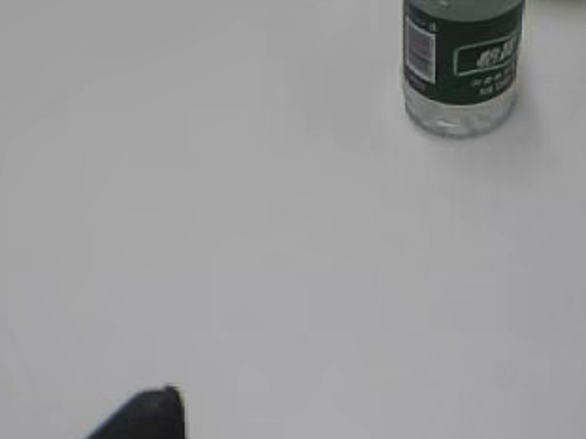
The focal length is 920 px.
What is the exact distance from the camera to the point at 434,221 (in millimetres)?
436

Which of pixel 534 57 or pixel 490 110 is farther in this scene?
pixel 534 57

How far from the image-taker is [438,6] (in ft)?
1.347

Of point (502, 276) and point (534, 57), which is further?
point (534, 57)

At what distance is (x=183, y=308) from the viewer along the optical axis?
42.0cm

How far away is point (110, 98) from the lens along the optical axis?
1.682 ft

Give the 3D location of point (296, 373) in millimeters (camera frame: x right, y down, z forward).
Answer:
(2, 65, 393)

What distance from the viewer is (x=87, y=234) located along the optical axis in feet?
1.487

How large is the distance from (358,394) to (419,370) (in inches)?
1.08

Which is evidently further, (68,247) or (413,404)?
(68,247)

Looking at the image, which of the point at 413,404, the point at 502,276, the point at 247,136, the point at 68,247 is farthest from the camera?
the point at 247,136

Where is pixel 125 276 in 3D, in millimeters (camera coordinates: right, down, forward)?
(-77, 26, 435)

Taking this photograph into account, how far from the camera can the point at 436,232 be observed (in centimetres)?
43.2

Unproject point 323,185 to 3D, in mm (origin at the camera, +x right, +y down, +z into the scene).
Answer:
(15, -17, 458)

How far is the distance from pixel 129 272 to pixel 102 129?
0.321 feet

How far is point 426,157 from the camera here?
1.517 ft

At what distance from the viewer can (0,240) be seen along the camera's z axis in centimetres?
45.6

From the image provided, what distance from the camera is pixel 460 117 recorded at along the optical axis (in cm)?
45.7

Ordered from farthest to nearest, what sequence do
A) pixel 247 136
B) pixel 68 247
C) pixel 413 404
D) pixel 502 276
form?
pixel 247 136 > pixel 68 247 > pixel 502 276 > pixel 413 404

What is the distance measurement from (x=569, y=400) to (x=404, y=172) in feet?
0.466

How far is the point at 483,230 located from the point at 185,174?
0.152 m

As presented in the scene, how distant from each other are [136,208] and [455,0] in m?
0.182

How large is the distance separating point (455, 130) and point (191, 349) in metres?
0.172
